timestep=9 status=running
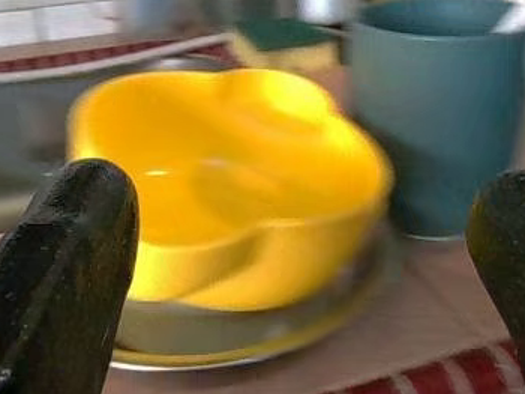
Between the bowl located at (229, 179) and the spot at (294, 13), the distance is 16.7 in.
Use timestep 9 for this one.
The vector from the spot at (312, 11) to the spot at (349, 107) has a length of 15.8 in.
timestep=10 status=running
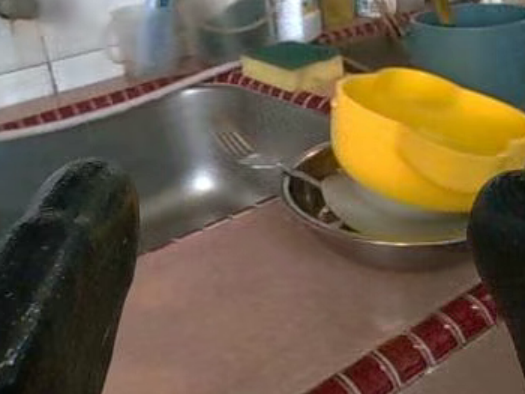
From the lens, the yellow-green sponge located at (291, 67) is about 24.0 in away.
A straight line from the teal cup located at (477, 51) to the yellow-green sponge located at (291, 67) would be 10.4 in long.
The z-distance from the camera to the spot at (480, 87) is 15.0 in.
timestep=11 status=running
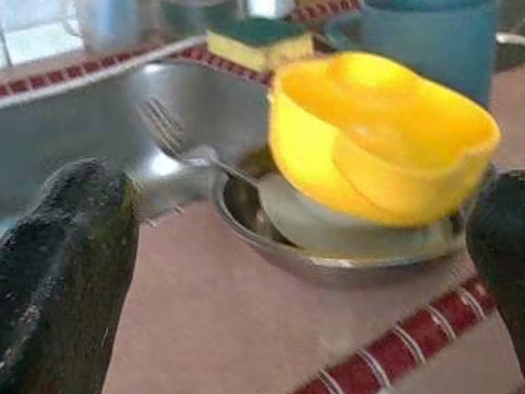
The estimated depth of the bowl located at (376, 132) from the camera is 13.0 in.
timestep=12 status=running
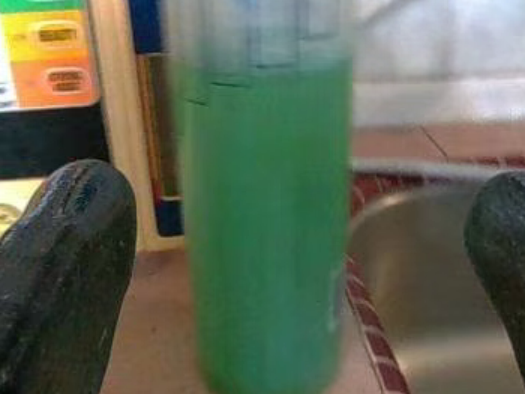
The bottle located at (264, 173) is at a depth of 7.3 in.
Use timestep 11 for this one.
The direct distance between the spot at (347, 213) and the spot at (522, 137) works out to 7.5 in.
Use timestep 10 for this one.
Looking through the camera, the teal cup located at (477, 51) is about 14.5 in away.
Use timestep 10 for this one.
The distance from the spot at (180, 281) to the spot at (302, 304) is 2.7 in.
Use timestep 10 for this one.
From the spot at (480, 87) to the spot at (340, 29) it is 19.4 in.
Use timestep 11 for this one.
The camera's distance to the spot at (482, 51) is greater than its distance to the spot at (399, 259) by 3.1 in.
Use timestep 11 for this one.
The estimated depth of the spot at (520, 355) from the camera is 3.5 in.
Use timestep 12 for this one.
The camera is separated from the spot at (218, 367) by 9.3 in.
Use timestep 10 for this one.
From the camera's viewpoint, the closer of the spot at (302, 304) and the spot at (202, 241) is the spot at (302, 304).
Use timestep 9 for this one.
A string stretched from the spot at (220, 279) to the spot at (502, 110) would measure 5.5 in.
